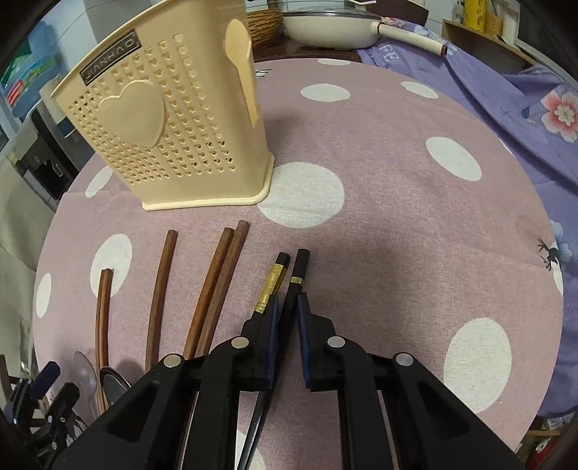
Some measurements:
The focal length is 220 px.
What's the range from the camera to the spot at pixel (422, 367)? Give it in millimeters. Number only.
57
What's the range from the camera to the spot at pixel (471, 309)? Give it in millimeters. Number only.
108
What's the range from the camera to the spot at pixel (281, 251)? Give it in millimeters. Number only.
148
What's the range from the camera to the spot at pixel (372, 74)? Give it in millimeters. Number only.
297
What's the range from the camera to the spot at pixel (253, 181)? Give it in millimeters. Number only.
155
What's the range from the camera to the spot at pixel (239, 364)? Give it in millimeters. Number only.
68
